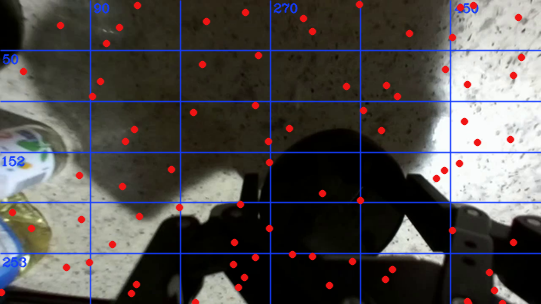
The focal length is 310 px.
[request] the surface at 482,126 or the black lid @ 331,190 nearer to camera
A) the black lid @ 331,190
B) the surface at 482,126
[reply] A
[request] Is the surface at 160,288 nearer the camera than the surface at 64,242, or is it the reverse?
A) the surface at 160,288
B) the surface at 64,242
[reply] A
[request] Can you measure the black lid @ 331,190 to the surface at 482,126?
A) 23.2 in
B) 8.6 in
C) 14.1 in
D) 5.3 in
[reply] D
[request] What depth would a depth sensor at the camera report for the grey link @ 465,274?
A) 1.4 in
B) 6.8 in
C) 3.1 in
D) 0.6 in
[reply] C
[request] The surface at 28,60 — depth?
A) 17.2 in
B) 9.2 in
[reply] B
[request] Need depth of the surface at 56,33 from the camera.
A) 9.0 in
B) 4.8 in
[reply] A
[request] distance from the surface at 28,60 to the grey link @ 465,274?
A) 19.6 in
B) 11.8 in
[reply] B
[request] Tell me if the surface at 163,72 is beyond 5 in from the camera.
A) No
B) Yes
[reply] B
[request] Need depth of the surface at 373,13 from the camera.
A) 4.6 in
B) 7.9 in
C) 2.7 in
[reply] B
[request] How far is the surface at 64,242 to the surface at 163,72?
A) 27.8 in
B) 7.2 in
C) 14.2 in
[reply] B
